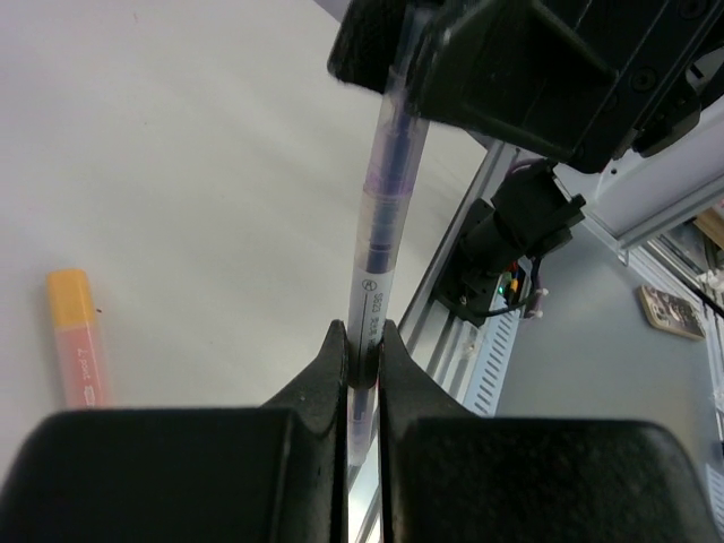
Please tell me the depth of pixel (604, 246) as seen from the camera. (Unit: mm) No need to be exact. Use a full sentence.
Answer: From the look of it, pixel (604, 246) is 755mm from the camera.
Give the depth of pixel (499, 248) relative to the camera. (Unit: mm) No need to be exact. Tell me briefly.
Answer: Pixel (499, 248) has a depth from the camera of 498mm.
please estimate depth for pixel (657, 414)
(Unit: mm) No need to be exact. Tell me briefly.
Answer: The depth of pixel (657, 414) is 596mm.
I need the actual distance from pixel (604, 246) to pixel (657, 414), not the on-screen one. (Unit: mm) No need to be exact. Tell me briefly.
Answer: Pixel (657, 414) lies at a distance from pixel (604, 246) of about 287mm.
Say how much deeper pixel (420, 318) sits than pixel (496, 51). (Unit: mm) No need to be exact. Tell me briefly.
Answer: Pixel (420, 318) is farther from the camera than pixel (496, 51) by 391mm.
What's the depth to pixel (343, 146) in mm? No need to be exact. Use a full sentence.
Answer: From the look of it, pixel (343, 146) is 540mm from the camera.
